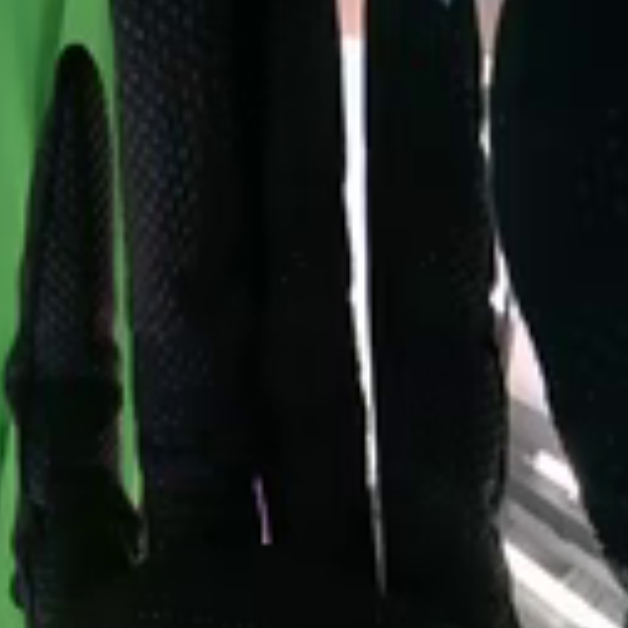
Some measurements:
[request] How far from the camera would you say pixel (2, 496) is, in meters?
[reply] about 1.297 meters
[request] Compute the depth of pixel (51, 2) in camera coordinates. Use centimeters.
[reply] about 115.7 centimeters
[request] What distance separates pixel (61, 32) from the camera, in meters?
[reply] about 1.187 meters
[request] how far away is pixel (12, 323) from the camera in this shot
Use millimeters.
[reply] about 1234 millimeters
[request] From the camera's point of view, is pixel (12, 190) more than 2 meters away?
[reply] no
